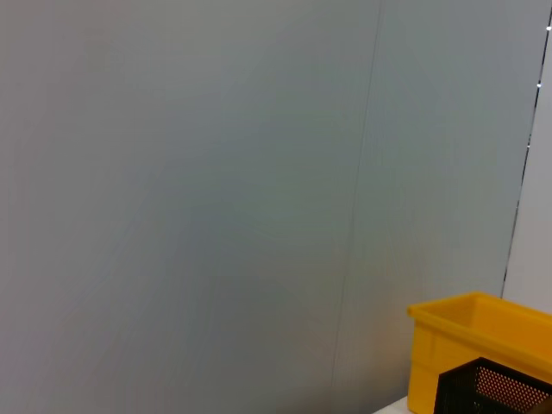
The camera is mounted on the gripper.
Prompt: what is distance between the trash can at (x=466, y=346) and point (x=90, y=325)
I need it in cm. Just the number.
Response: 34.9

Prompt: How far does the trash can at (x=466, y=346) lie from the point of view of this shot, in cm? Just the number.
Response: 51.5

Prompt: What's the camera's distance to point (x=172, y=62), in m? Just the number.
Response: 0.392

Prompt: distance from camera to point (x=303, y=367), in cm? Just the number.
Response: 55.0

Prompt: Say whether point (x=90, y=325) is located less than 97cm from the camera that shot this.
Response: Yes

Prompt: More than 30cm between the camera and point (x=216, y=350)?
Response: Yes

